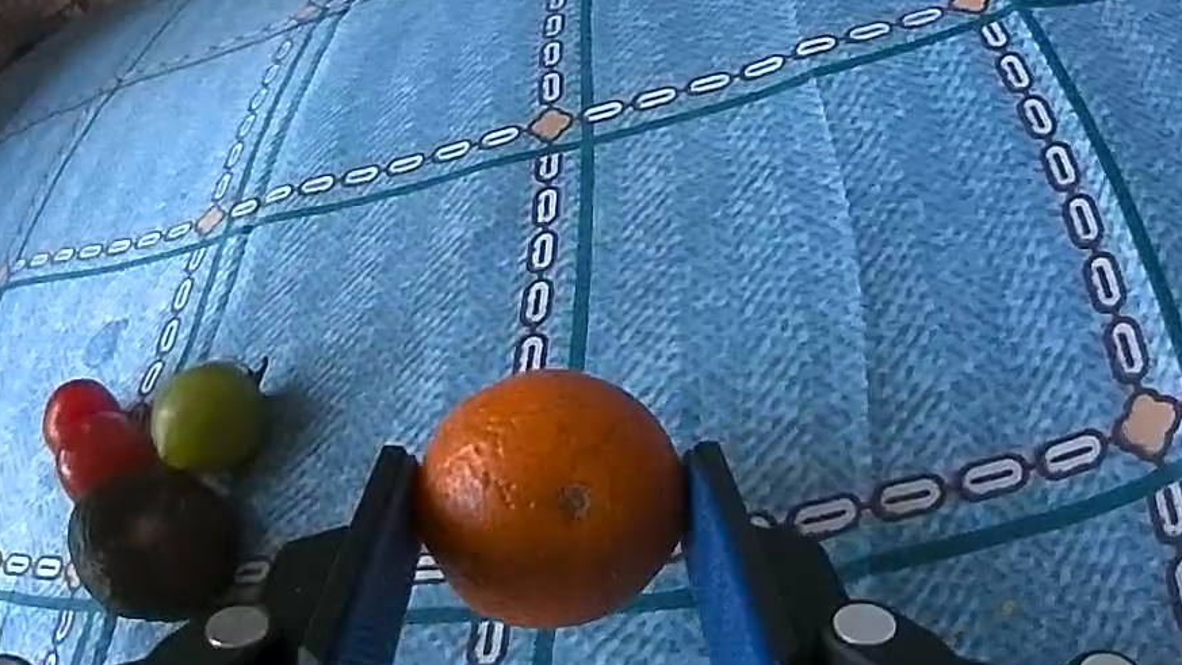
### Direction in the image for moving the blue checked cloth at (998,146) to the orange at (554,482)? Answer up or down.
down

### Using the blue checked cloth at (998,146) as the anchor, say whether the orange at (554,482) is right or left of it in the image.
left

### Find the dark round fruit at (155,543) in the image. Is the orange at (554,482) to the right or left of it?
right

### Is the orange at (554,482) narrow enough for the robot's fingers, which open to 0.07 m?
yes

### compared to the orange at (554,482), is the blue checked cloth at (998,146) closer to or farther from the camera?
farther

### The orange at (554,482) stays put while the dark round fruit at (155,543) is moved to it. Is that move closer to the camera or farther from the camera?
closer

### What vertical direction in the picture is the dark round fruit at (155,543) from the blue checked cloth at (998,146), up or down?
down

